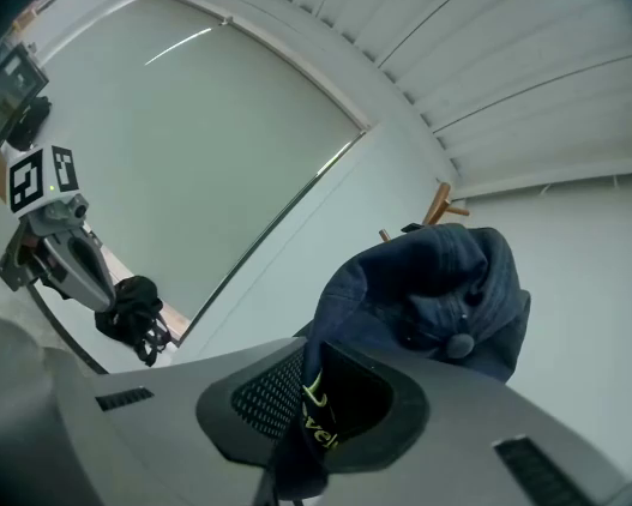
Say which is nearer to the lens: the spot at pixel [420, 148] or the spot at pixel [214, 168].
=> I'd say the spot at pixel [214, 168].
